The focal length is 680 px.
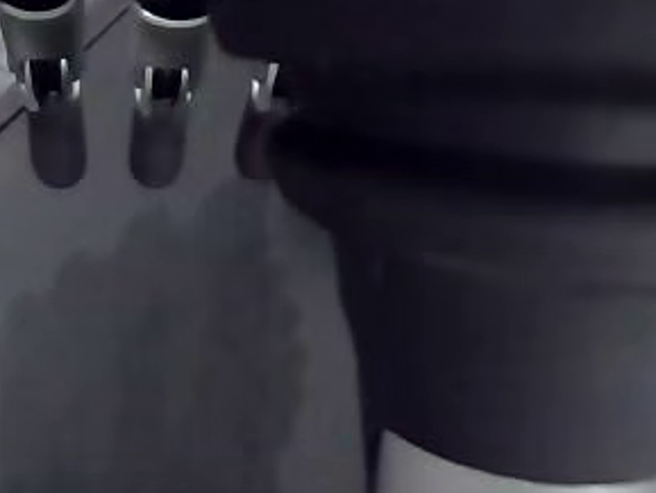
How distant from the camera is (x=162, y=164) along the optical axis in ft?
0.658

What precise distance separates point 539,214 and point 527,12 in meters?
0.013

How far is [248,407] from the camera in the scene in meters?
0.183

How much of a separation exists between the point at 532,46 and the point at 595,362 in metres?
0.023

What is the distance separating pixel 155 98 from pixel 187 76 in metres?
0.016

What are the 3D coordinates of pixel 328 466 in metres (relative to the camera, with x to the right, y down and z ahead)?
(0.000, 0.053, 0.166)

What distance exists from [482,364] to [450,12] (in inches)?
1.05

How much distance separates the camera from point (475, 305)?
5.5 centimetres

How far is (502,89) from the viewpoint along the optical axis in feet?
0.162

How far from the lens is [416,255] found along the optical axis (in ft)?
0.185

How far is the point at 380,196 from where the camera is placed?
2.21 inches

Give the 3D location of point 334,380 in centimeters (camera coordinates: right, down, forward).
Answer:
(0.1, 3.3, 17.0)

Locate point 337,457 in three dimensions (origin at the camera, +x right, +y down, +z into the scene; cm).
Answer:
(0.2, 5.0, 16.5)

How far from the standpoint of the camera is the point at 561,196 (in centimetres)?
5.0

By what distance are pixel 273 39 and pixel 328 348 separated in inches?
4.87

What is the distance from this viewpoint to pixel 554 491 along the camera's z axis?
61 millimetres

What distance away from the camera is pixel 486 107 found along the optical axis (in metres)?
0.050

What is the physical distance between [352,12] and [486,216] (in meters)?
0.017
